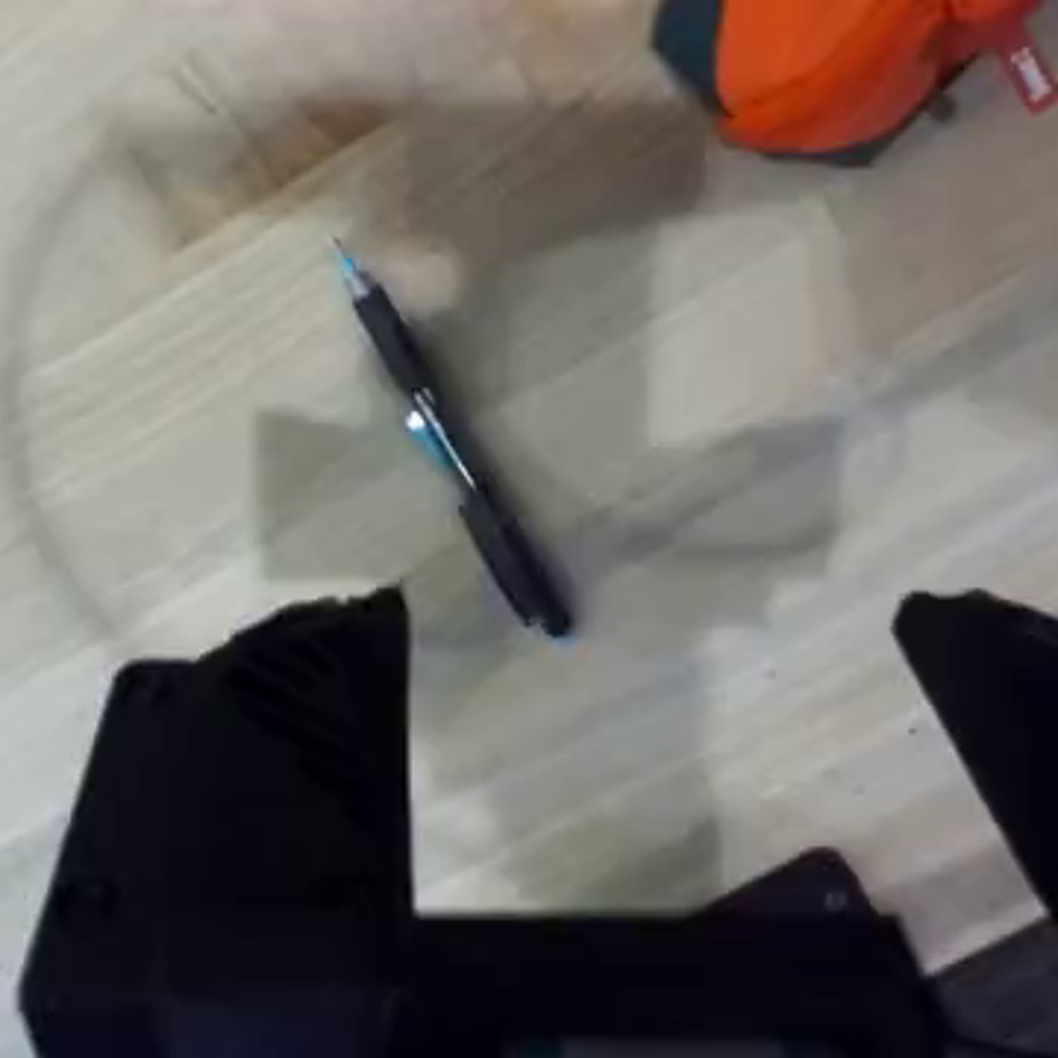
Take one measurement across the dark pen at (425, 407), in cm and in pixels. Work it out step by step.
Physical span ≈ 14.4 cm
Edges: (335, 252), (558, 636)
Span in the image = sqrt((558 - 335)^2 + (636 - 252)^2) = 444 px
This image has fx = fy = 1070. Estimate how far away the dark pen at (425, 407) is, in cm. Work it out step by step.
Distance = focal length * physical span / span in the image = 1070 * 14.4 / 444 = 34.7 cm
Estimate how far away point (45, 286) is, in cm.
32.9
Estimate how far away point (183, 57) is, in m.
0.314
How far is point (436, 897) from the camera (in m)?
0.386
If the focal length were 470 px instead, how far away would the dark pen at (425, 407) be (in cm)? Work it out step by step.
Distance = focal length * physical span / span in the image = 470 * 14.4 / 444 = 15.2 cm
